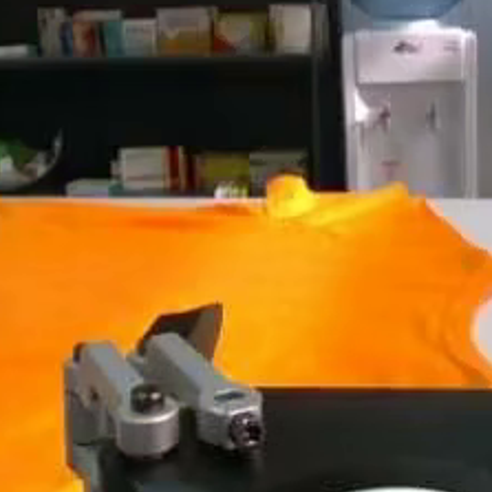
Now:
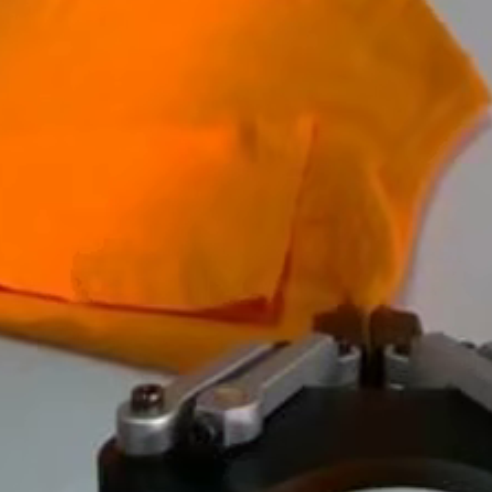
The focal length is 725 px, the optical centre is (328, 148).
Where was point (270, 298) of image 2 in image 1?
out of view
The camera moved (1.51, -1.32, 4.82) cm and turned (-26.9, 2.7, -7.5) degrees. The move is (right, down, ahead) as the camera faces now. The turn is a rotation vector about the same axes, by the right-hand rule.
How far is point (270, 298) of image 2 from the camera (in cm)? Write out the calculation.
Match in image 1: out of view, so can't triangulate
Depth ≈ 26.0 cm
